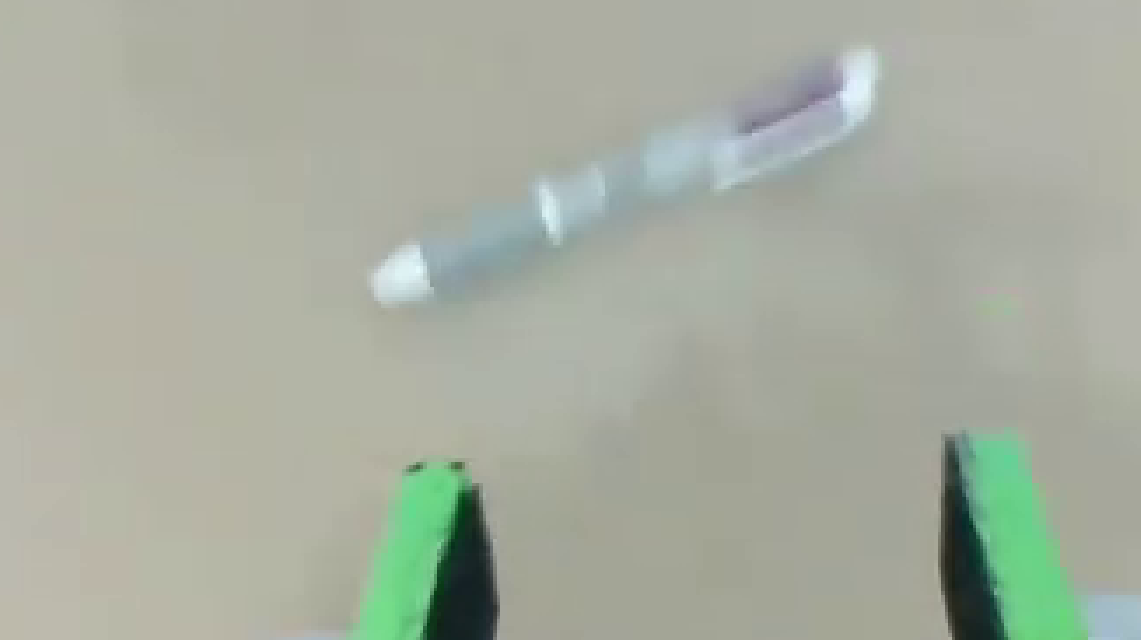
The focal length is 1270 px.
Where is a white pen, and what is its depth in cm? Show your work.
Location: (715, 152)
Endpoints: (377, 293), (877, 84)
Size in the image = sqrt((877 - 377)**2 + (293 - 84)**2) = 542 px
True size ~ 14.4 cm
Distance = focal length * true size / size in the image = 1270 * 14.4 / 542 = 33.7 cm
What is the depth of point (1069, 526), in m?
0.327
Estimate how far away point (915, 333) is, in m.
0.331
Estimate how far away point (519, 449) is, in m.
0.334
